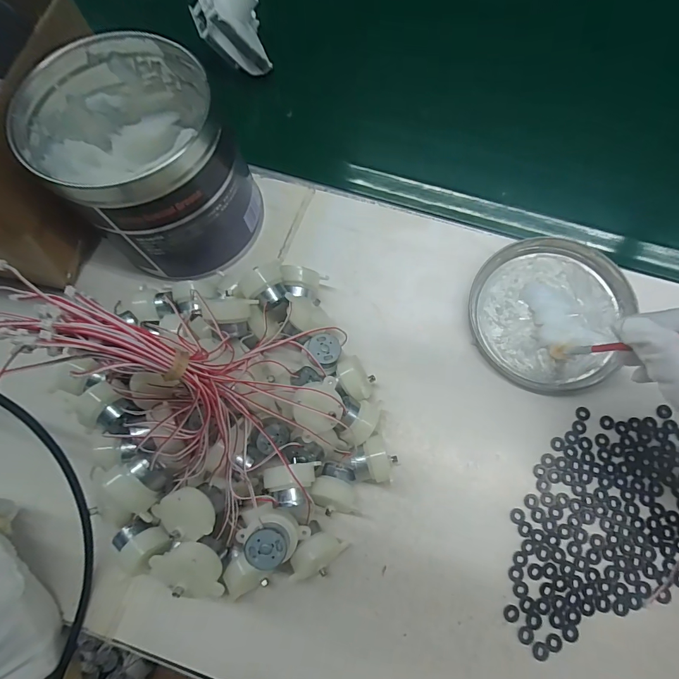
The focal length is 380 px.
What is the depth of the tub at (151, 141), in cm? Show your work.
Endpoints: (41, 60), (250, 245)
Actual span ≈ 21.5 cm
Span in pixels = √((250 - 41)² + (245 - 60)²) = 279 px
Distance from the camera = focal length · actual span / span in pixels = 380 · 21.5 / 279 = 29.3 cm
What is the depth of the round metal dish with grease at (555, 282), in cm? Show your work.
Endpoints: (468, 310), (638, 310)
Actual span ≈ 13.8 cm
Span in pixels = 638 - 468 = 170 px
Distance from the camera = focal length · actual span / span in pixels = 380 · 13.8 / 170 = 30.8 cm
